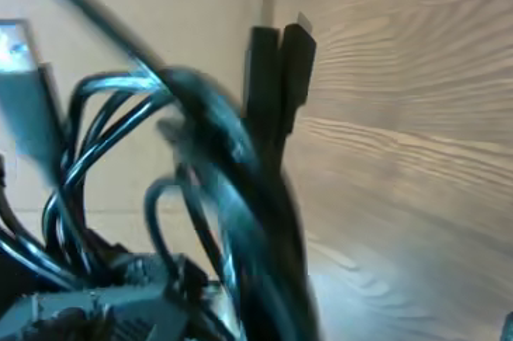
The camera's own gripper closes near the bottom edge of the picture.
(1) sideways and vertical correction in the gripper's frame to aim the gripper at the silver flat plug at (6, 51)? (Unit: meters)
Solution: left 0.073 / up 0.051
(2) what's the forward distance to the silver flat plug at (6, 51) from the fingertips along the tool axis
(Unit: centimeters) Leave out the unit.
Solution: 4.1
